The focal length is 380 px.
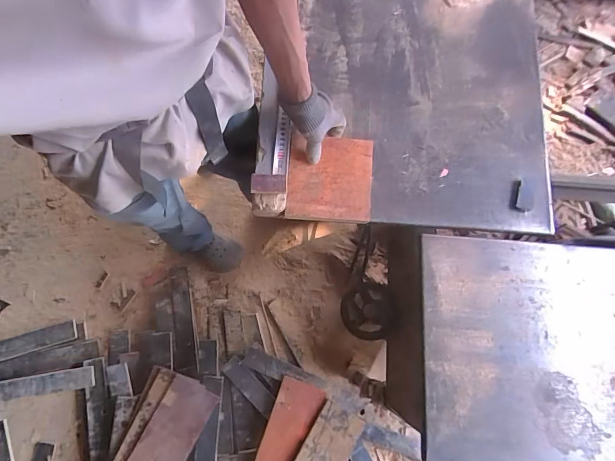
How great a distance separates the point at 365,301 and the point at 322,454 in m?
0.700

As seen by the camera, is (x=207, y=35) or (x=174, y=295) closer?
(x=207, y=35)

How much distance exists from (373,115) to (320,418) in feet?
3.289

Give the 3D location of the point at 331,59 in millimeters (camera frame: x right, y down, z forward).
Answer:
(47, -345, 781)

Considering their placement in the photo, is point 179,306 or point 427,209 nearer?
point 427,209

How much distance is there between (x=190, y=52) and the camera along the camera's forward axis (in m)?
0.398

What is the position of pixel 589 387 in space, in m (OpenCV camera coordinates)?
(0.499, 0.281, 0.732)

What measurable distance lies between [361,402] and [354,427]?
0.086 meters

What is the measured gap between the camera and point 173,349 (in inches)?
50.44

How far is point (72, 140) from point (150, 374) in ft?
3.316

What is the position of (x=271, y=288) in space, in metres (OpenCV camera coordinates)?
(-0.138, 0.213, 1.405)

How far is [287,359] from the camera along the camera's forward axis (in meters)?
1.334

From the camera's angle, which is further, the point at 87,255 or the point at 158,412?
the point at 87,255

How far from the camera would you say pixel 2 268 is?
1331 millimetres

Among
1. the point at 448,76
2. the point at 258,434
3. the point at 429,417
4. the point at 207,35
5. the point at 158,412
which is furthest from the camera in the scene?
the point at 258,434

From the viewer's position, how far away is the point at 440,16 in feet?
2.662

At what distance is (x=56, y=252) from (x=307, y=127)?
47.42 inches

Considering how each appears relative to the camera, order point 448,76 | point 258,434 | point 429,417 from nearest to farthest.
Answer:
point 429,417, point 448,76, point 258,434

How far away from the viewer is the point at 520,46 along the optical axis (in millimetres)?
817

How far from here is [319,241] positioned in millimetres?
1374

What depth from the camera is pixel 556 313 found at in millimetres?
742

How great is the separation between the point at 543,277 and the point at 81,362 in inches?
55.64

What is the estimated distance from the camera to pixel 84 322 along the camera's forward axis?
1317 millimetres
